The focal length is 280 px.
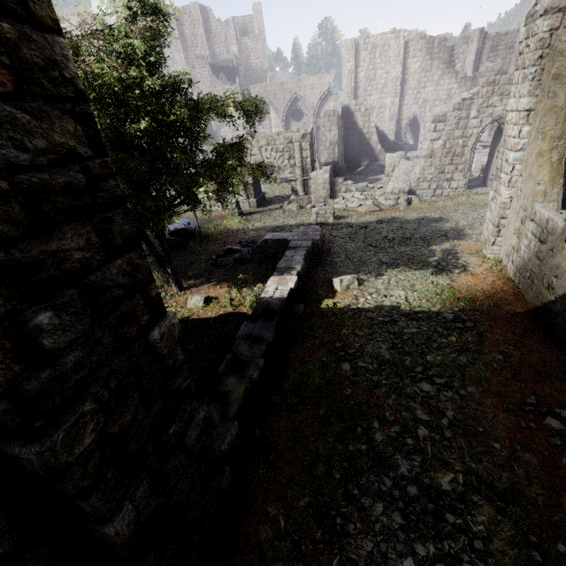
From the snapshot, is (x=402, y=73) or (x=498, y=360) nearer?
(x=498, y=360)

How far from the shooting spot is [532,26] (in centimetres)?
790

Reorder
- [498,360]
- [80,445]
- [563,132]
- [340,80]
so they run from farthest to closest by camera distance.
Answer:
[340,80], [563,132], [498,360], [80,445]

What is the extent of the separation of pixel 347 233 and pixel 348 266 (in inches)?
156

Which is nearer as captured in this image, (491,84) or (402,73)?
(491,84)

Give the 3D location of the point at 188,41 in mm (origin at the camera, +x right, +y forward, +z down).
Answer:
(-15840, 47594, -40678)

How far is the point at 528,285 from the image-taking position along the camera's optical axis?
26.1 ft

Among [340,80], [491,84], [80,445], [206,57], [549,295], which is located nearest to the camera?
[80,445]

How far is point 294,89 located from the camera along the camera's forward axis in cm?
3434

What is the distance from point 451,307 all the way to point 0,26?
371 inches

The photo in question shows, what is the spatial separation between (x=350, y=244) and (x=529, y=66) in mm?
7853

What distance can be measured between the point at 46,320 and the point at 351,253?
37.5ft

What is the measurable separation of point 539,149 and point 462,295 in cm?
454

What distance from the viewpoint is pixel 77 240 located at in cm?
180

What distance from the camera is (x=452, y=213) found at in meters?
15.7

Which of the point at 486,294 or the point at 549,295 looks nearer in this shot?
the point at 549,295

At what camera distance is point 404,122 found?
33.2 meters

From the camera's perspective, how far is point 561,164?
7730 mm

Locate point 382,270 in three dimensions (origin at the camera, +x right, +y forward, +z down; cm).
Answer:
(377, 1071, -49)

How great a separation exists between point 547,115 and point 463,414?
26.9 feet

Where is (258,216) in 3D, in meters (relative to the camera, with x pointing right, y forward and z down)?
(-1.72, 19.98, -4.72)

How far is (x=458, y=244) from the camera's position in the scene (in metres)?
11.9

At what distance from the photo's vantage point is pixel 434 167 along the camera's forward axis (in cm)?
1762
